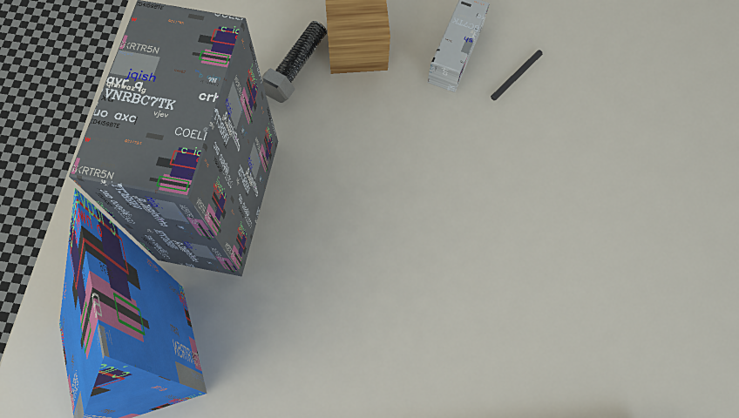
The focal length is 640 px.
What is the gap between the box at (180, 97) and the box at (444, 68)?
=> 3.8 inches
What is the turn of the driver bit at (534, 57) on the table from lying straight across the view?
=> 46 degrees
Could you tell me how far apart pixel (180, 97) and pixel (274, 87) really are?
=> 4.7 inches
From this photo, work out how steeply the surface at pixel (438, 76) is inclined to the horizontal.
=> 90 degrees
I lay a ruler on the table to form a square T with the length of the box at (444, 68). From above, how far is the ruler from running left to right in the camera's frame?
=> 20 degrees
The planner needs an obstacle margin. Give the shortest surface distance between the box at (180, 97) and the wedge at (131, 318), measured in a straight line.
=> 0.5 inches
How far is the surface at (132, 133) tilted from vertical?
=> 90 degrees
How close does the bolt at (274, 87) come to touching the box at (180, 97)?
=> 0.9 inches
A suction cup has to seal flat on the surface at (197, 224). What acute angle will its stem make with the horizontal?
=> 0 degrees
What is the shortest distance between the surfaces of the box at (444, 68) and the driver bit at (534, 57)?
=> 0.8 inches
